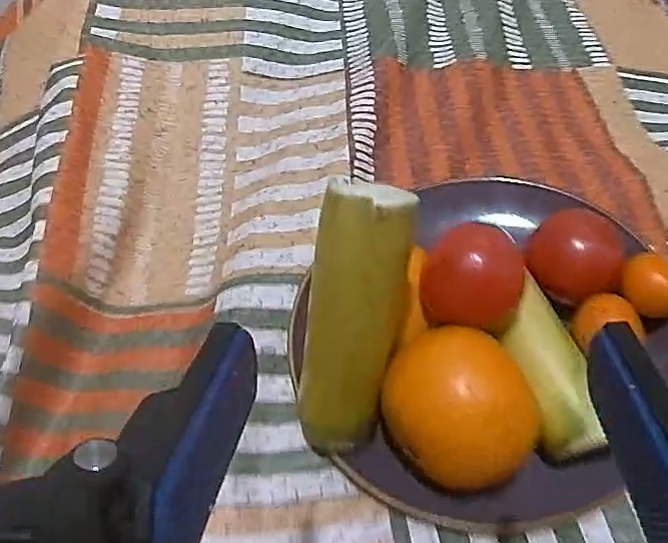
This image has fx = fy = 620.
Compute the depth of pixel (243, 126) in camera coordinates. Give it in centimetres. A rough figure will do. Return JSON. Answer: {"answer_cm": 40}
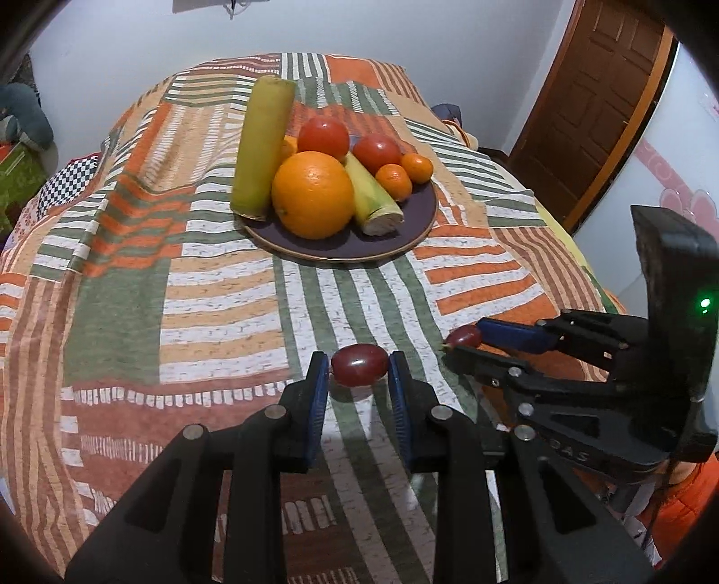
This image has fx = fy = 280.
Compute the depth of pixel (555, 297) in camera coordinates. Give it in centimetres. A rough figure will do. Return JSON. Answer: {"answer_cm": 23}
